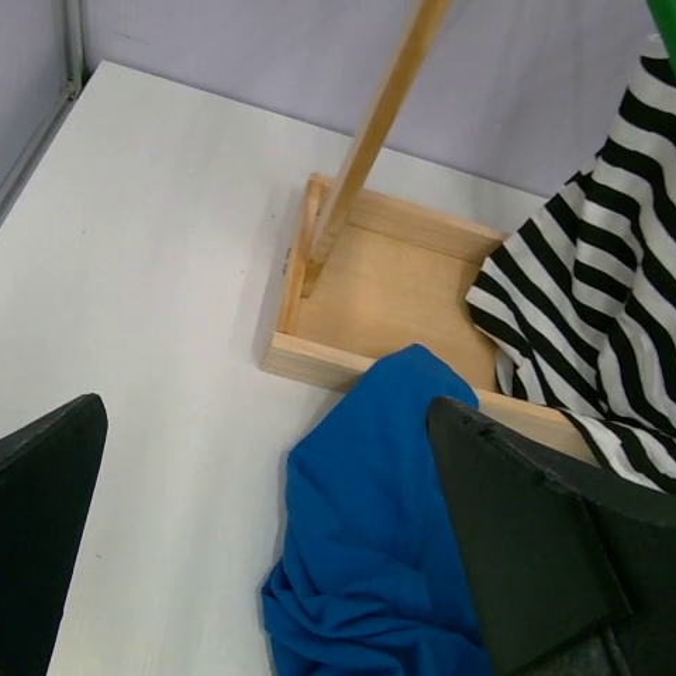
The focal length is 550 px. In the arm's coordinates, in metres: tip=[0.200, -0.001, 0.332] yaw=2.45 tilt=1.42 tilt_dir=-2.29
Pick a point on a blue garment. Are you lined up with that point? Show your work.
Blue garment: pixel (365, 592)
Spot straight below the gripper: (182, 583)
Error right in the image ≈ 0.137 m
Error up in the image ≈ -0.005 m
Image right, in the arm's axes = (cos(yaw), sin(yaw)) = (cos(2.45), sin(2.45)) = (-0.770, 0.638)
Image up, in the arm's axes = (-sin(yaw), cos(yaw)) = (-0.638, -0.770)
Move = error right × image right + error up × image up = 0.137 × (-0.770, 0.638) + (-0.005) × (-0.638, -0.770) = (-0.102, 0.091) m
New position = tip + move = (0.200, -0.001) + (-0.102, 0.091) = (0.098, 0.090) m
Length of the move = √((-0.102)² + 0.091²) = 0.137 m
Lined up (within 0.02 m)? 0.137 ≥ 0.02, so no
